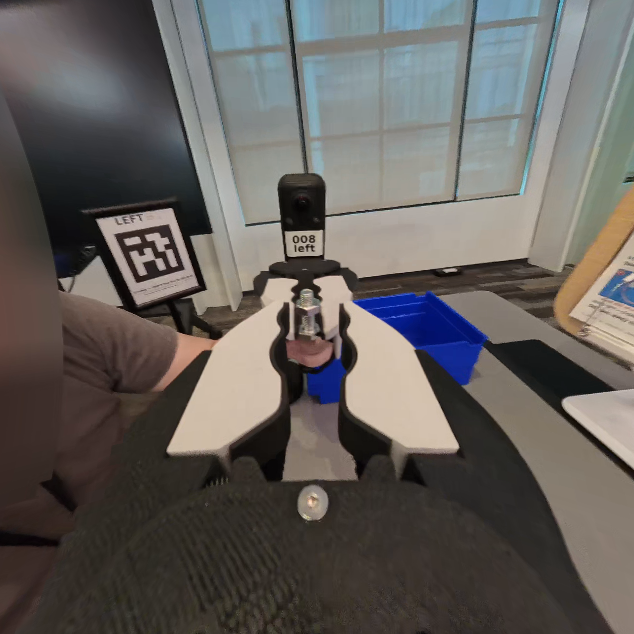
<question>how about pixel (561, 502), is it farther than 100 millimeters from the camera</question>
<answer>Yes</answer>
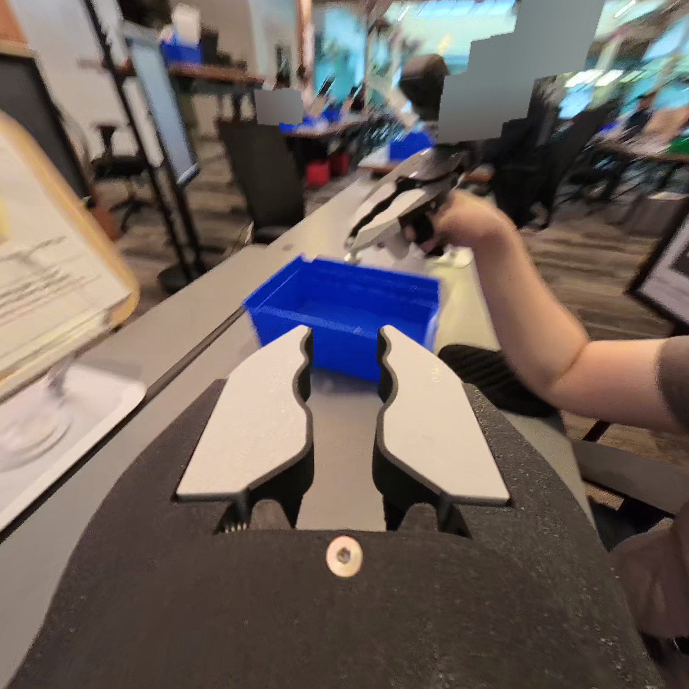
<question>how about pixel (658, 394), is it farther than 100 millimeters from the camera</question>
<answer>Yes</answer>
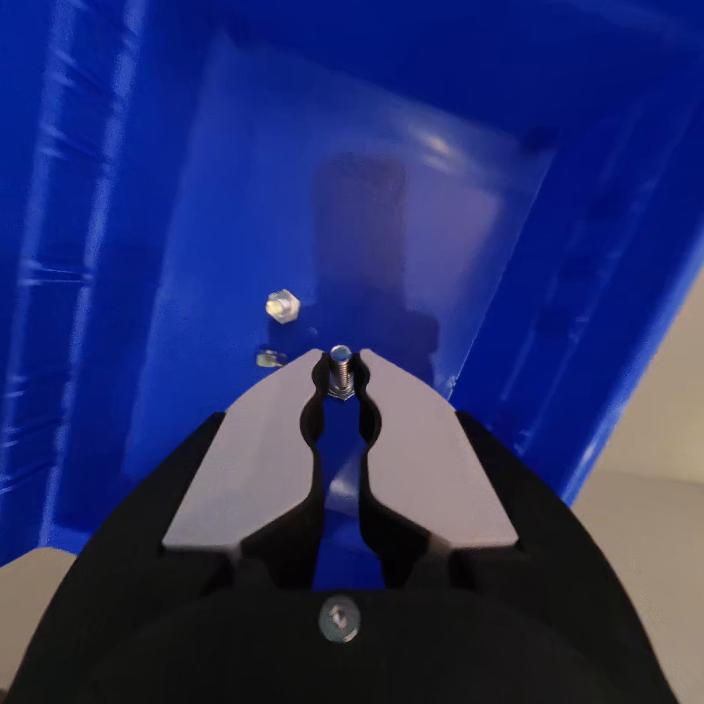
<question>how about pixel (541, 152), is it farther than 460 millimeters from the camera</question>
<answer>No</answer>
